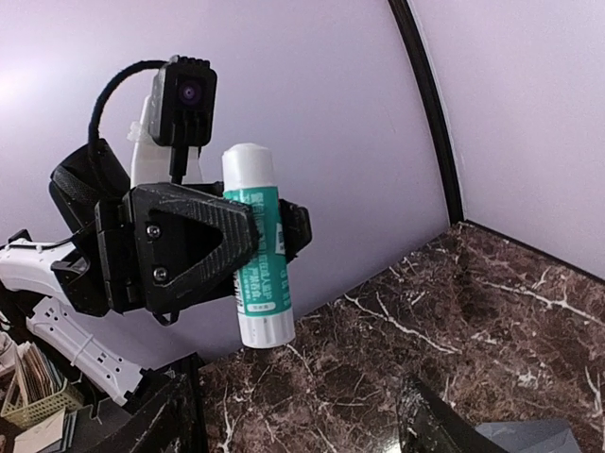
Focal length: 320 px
(1) If someone said the small white cap @ (247, 160) is to the right of the envelope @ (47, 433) in this photo, would they be right?
Solution: Yes.
(2) If I drag the envelope straight toward the small white cap @ (247, 160), which way does it move in the image, right or left?
Solution: Right.
(3) With view-space z negative in front of the camera, would the small white cap @ (247, 160) or the envelope have a z of smaller magnitude? Answer the small white cap @ (247, 160) or the envelope.
Solution: The small white cap.
(4) Taking image rows numbered from the bottom, is the row of the envelope minus the row of the small white cap @ (247, 160) positive or negative?
Solution: Negative.
